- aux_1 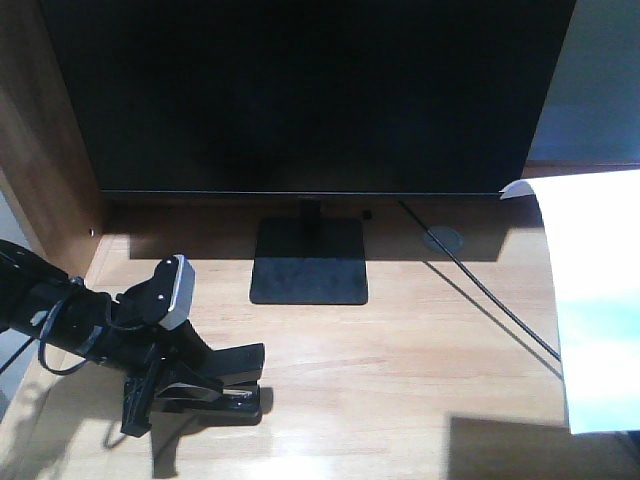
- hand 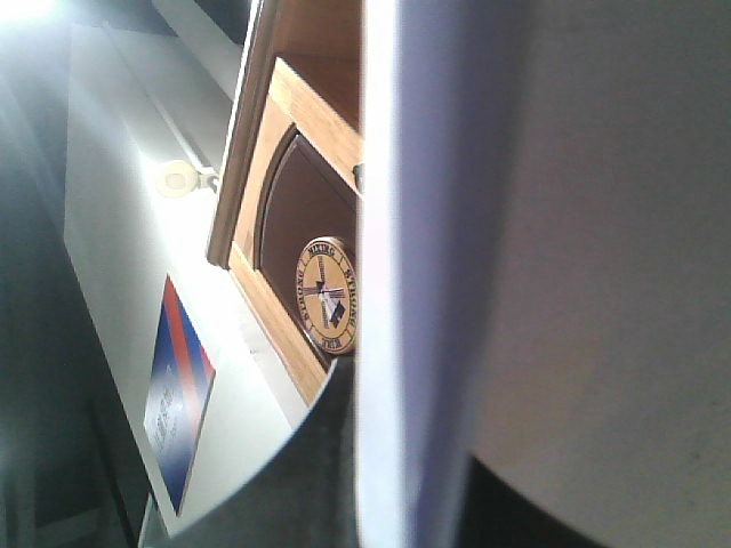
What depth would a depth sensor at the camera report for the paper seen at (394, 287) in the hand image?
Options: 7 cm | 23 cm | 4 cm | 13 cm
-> 7 cm
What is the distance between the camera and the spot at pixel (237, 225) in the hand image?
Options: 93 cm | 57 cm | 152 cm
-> 93 cm
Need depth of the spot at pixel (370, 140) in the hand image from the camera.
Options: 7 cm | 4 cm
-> 7 cm
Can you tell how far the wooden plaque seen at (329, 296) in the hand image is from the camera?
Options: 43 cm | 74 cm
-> 74 cm
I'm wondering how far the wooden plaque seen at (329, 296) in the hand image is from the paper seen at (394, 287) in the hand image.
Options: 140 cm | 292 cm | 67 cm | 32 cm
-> 67 cm
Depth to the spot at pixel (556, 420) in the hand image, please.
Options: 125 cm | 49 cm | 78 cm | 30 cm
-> 30 cm
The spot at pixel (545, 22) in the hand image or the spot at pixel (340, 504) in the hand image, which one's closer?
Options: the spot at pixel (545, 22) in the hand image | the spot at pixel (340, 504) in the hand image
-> the spot at pixel (340, 504) in the hand image
